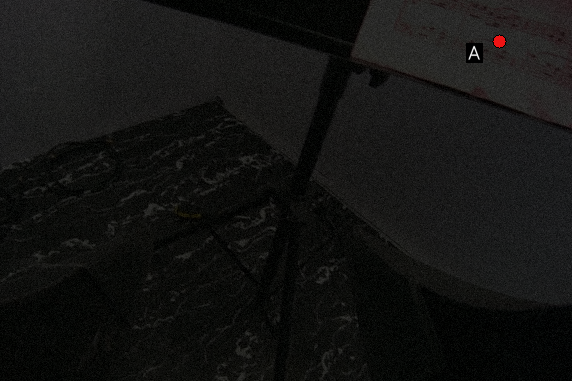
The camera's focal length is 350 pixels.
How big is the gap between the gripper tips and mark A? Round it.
18 cm
